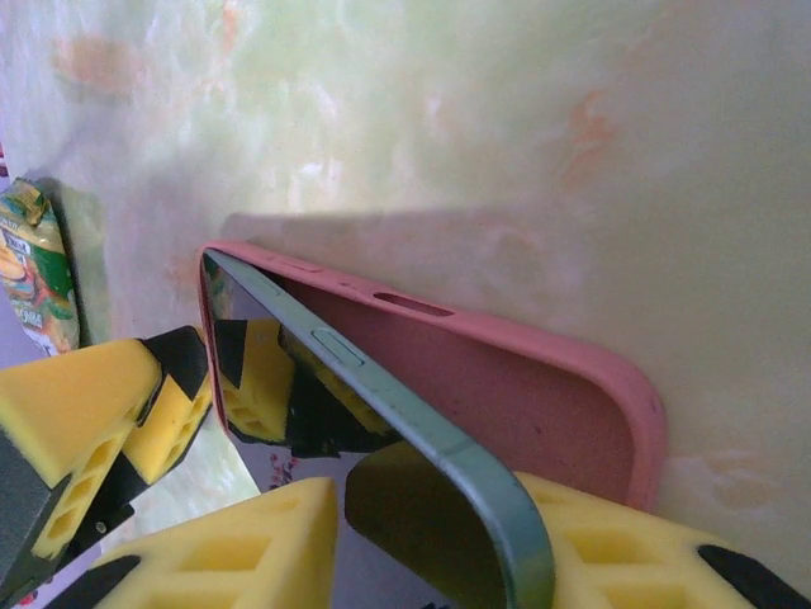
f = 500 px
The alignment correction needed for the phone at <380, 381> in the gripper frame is 0.7 cm to the left and 2.5 cm up.
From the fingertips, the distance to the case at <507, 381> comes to 2.9 cm.
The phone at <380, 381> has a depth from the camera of 8.5 cm.
